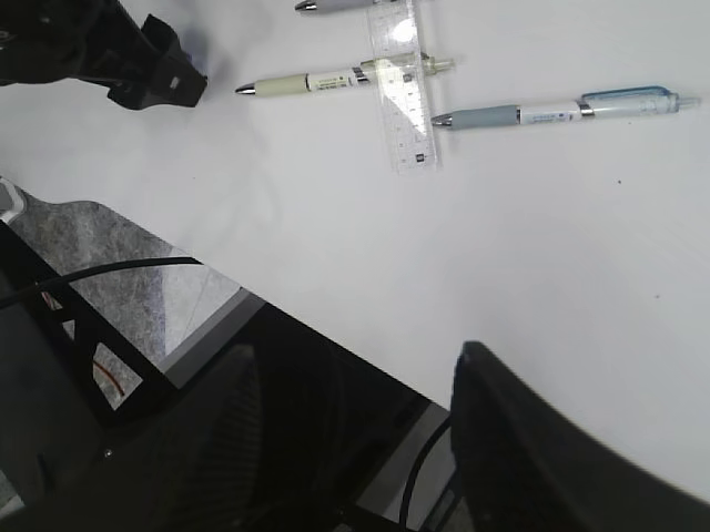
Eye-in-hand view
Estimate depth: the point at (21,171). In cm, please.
It's 45.4cm away.

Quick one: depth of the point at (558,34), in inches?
Around 12.8in.

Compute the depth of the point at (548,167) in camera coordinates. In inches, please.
The camera is 13.0in from the point at (548,167).

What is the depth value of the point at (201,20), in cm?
Roughly 39.6cm.

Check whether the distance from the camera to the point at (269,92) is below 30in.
Yes.

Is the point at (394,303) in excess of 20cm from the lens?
Yes.

